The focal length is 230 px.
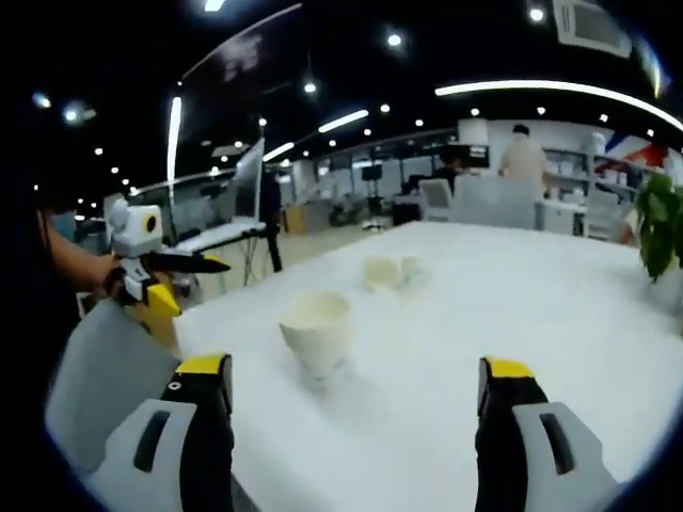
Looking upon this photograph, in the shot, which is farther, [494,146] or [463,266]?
[494,146]

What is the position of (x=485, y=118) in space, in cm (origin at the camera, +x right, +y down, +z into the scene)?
(295.6, -314.0, 367.9)

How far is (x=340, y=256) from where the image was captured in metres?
0.753

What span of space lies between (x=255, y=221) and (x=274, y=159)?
5.630m

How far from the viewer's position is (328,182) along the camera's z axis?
5.561 meters

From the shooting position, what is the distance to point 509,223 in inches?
35.61

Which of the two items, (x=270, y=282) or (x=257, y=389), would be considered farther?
(x=270, y=282)

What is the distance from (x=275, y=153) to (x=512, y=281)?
6.087 metres

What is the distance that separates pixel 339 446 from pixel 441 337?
8.18 inches

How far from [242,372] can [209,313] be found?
0.819 ft

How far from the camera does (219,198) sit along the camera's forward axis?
5.182 metres

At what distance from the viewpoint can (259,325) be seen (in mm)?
380

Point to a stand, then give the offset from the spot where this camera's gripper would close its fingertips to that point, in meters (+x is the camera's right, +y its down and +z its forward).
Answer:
(248, 187), offset (-0.334, -0.280, 0.496)

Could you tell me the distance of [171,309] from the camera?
0.544 ft

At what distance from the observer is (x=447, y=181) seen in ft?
6.282

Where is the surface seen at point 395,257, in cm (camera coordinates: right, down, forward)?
(13.0, -0.6, 67.9)

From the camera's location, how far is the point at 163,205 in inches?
167.16

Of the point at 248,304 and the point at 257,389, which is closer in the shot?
the point at 257,389

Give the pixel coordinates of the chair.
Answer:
[107, 373]
